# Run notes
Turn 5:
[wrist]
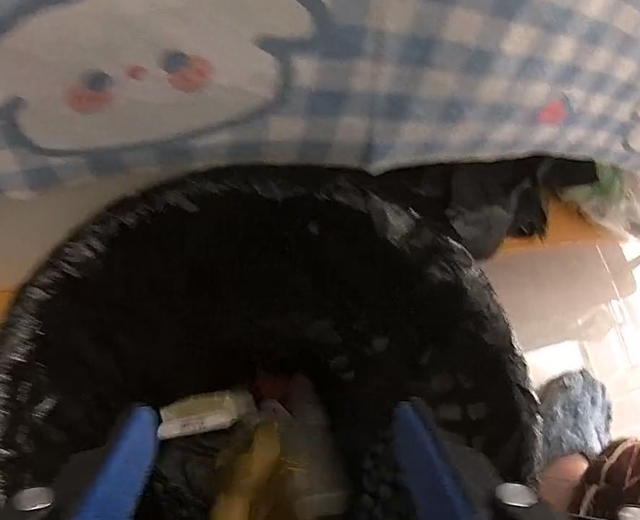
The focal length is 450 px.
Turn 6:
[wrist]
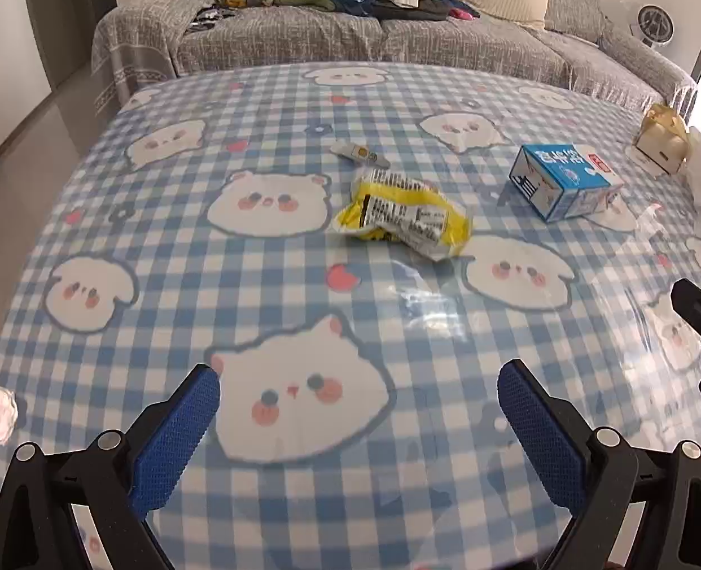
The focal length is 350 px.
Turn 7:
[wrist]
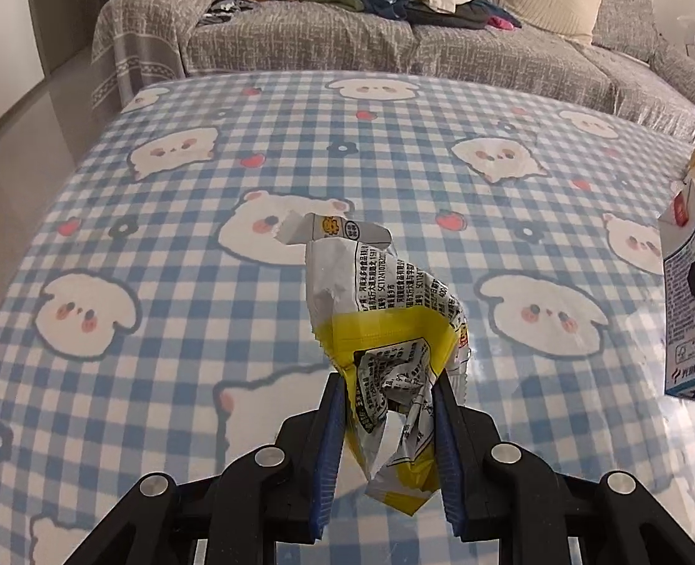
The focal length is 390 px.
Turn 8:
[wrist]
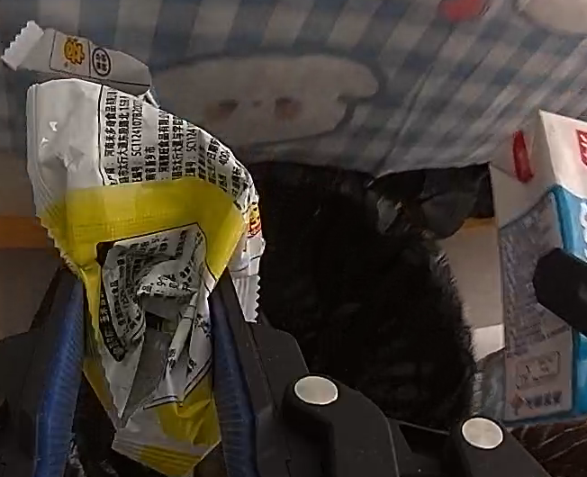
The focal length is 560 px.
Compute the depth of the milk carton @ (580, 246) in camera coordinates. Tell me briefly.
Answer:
I'd say 0.172 m.
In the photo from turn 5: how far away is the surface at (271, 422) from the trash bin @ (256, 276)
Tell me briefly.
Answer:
It comes to 0.118 m.
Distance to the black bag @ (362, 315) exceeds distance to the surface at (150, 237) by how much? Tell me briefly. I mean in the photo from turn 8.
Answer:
Depth difference is 0.310 m.
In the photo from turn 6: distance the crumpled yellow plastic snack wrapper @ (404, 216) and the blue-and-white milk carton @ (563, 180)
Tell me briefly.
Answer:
About 0.144 m apart.
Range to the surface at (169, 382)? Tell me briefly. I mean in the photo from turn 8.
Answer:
Approximately 0.109 m.
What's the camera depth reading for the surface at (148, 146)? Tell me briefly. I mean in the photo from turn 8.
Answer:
Estimated at 0.117 m.
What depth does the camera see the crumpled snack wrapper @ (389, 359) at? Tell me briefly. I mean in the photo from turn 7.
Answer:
The crumpled snack wrapper @ (389, 359) sits about 0.111 m away.
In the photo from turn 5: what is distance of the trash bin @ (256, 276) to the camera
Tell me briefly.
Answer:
Roughly 0.277 m from the viewpoint.
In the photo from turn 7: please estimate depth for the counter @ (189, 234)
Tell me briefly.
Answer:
It's about 0.280 m away.
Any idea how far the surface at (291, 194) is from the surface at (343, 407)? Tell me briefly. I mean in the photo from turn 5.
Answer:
They're about 0.181 m apart.
